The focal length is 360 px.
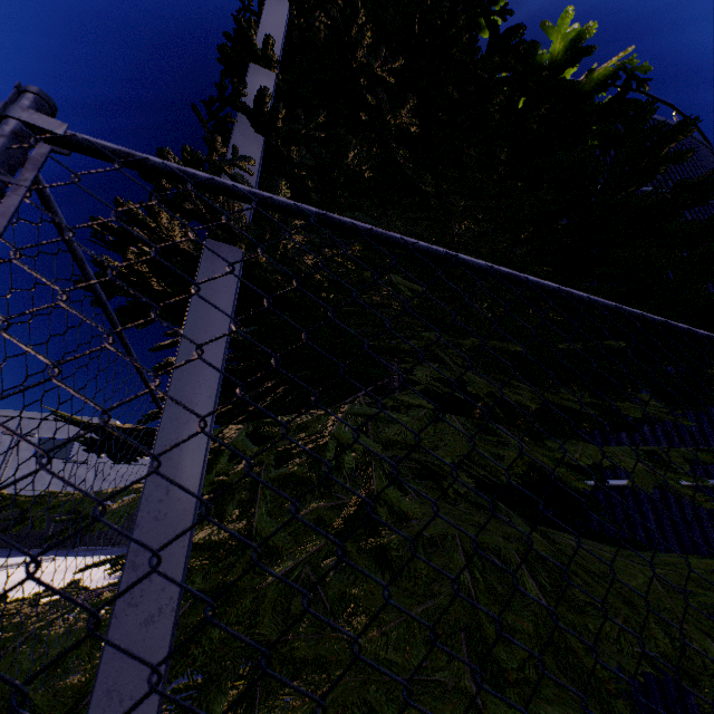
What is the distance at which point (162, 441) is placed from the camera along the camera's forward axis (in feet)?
4.18

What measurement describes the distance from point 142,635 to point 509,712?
135cm

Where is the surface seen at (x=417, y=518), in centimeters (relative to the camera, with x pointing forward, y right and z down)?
(226, 39, 102)

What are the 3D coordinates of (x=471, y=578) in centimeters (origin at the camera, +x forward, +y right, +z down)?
(199, 64, 123)

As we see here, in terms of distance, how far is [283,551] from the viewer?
215 cm

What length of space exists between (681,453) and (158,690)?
9.26 ft

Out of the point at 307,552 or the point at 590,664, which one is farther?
the point at 307,552

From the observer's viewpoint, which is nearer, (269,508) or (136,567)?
(136,567)

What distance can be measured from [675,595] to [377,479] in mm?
1680

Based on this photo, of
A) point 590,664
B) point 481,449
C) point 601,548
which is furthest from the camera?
point 601,548

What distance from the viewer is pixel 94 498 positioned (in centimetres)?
53

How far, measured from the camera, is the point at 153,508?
1186mm

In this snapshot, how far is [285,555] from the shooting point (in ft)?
7.49

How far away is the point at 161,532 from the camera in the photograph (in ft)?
3.83

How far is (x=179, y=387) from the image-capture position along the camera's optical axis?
1368mm

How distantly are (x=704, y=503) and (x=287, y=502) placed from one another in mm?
2514

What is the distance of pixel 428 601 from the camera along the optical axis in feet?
6.26

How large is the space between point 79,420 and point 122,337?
5.03 feet

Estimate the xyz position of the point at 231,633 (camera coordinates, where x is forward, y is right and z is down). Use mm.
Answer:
(530, -186, 410)

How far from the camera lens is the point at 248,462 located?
0.63 meters

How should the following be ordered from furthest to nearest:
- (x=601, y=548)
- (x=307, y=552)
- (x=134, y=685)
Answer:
(x=601, y=548) > (x=307, y=552) > (x=134, y=685)

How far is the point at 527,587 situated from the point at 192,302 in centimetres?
221

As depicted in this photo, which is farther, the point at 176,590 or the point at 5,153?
the point at 176,590
